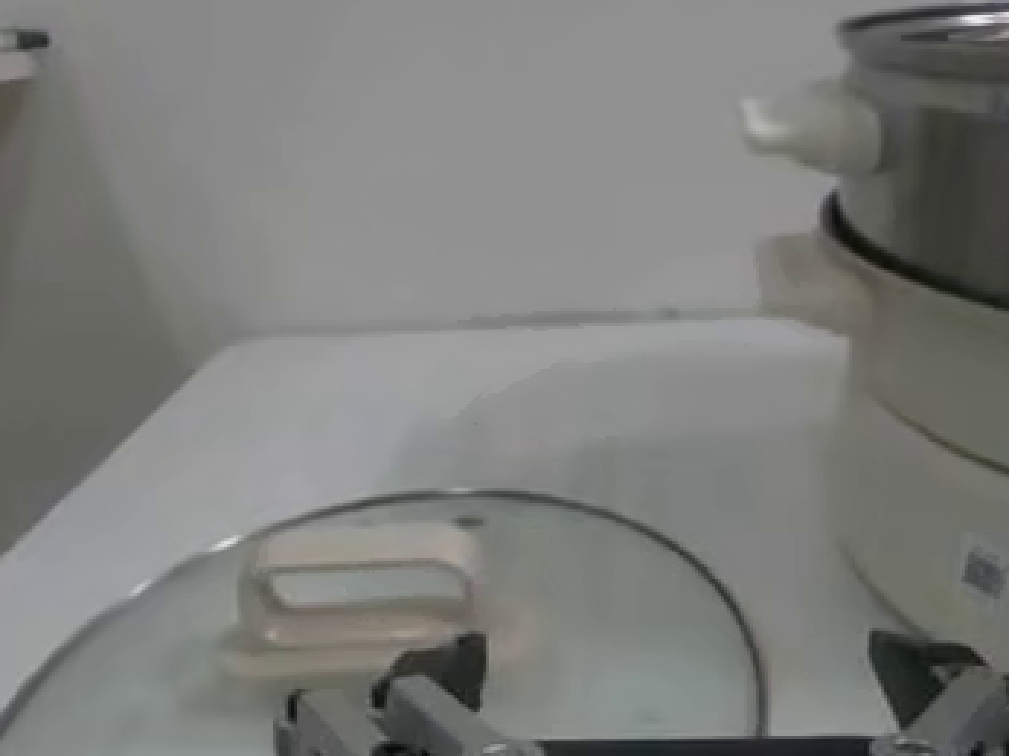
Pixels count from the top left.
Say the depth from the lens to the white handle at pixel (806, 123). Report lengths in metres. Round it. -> 0.33 metres.
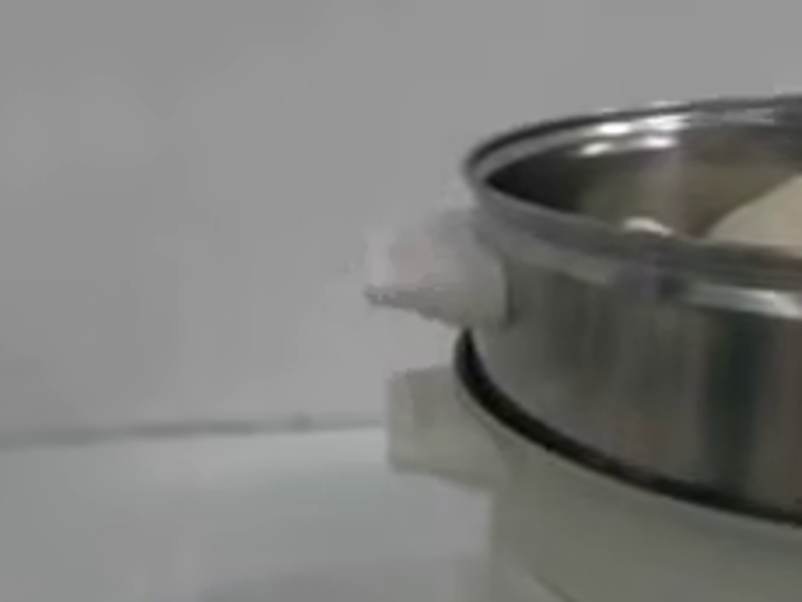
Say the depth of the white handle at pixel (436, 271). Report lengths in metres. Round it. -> 0.38 metres.
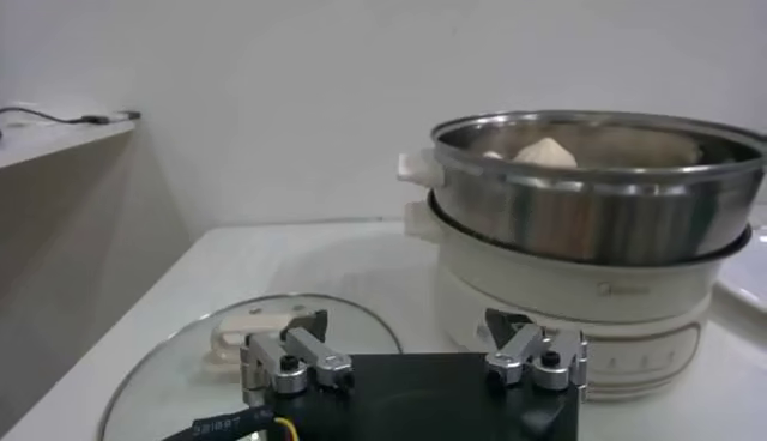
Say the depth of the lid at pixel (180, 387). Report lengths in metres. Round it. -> 0.39 metres.
